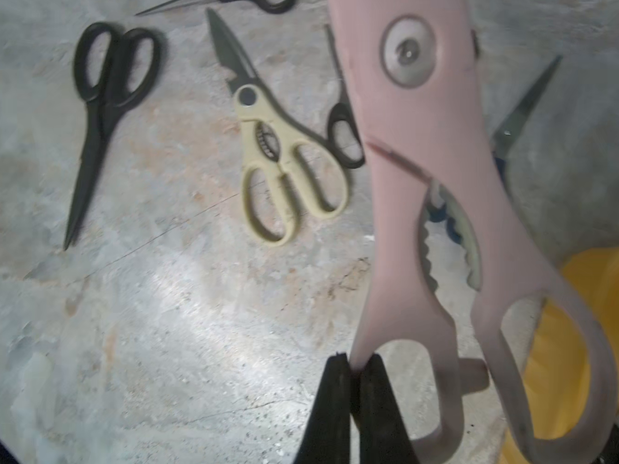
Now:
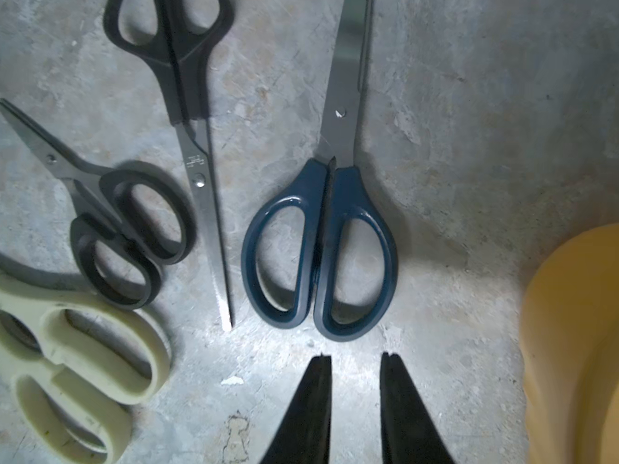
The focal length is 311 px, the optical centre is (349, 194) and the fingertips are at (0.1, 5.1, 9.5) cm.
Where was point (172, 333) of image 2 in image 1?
[351, 193]
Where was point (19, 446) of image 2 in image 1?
[206, 209]
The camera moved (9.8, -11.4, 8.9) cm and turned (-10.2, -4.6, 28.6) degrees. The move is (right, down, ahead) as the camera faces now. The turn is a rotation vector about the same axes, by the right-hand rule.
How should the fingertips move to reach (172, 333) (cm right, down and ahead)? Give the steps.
Match in image 1: (351, 193)
Lens distortion: small
Without the rotation = (351, 193) rotated by (10.2, 4.6, -28.6) degrees = (361, 132)
Disparity in y = 132 − 333 = -201 px
Pixels from centre = 132 − 194 = -62 px
Depth = (focal length × move down − pixels from centre × move ahead) ÷ disparity = (311 × (-11.4) − (-62) × 8.9) ÷ (-201) = (-3545.4 − (-551.8)) ÷ (-201) = -2993.6 ÷ (-201) = 14.9 cm
Right of the camera ≈ -8.5 cm
Down from the camera ≈ 6.2 cm
Offset = (right, down, depth) − fingertips = (-8.5, 6.2, 14.9) − (0.1, 5.1, 9.5) = (-8.6, 1.1, 5.4) cm
Would closing now pinch that exact spot? no
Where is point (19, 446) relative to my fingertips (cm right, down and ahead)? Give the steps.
Match in image 1: (206, 209)
Lens distortion: small
Without the rotation = (206, 209) rotated by (10.2, 4.6, -28.6) degrees = (246, 214)
Disparity in y = 214 − 446 = -232 px
Pixels from centre = 214 − 194 = 20 px
Depth = (focal length × move down − pixels from centre × move ahead) ÷ disparity = (311 × (-11.4) − 20 × 8.9) ÷ (-232) = (-3545.4 − 178) ÷ (-232) = -3723.4 ÷ (-232) = 16.0 cm
Right of the camera ≈ -17.0 cm
Down from the camera ≈ 12.1 cm
Offset = (right, down, depth) − fingertips = (-17.0, 12.1, 16.0) − (0.1, 5.1, 9.5) = (-17.1, 7.0, 6.5) cm
Would closing now pinch that exact spot? no
